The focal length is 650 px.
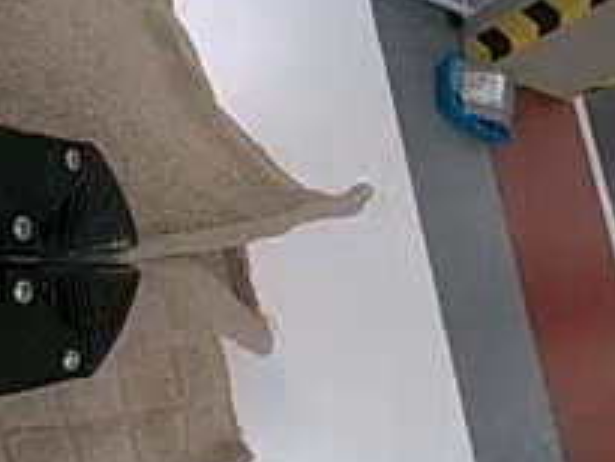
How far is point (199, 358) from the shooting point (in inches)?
14.03

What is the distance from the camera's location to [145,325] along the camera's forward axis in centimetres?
34.0

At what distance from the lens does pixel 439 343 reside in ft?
1.617

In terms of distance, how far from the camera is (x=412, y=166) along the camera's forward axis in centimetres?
196.0

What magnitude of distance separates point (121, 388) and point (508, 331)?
1.889m

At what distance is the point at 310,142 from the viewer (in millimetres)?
466

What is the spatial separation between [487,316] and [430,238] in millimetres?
322

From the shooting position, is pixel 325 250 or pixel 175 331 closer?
pixel 175 331

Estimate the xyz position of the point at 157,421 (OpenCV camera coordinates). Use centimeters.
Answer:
(-7.5, 9.7, 33.1)

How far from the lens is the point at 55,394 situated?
0.305 meters

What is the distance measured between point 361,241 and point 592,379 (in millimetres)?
2153

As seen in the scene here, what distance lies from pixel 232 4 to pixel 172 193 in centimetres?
19.1

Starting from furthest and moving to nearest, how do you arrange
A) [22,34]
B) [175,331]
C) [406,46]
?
[406,46]
[175,331]
[22,34]

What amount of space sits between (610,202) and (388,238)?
2704mm

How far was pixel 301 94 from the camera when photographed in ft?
1.555

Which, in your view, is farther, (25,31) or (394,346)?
(394,346)

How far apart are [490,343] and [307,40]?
164.8cm

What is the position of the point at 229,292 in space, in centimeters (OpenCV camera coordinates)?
(-4.2, 3.4, 35.8)

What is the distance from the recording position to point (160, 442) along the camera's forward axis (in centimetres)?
32.9

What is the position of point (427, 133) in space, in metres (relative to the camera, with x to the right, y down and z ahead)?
(0.383, -0.308, 2.061)

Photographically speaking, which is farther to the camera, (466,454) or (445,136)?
(445,136)

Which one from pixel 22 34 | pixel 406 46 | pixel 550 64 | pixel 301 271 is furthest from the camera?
pixel 550 64

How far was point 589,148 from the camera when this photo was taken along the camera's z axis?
9.405ft
